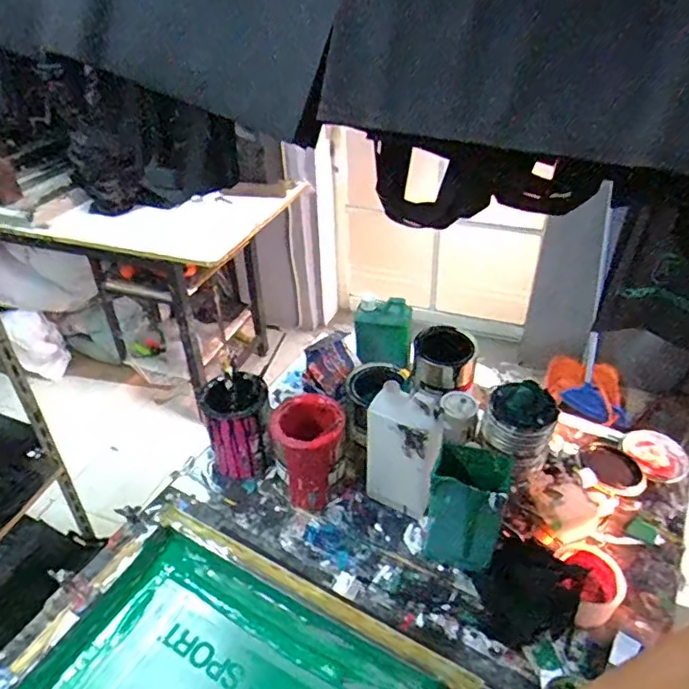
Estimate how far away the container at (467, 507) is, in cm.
75.0
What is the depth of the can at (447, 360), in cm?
94.3
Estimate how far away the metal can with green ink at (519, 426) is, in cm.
85.0
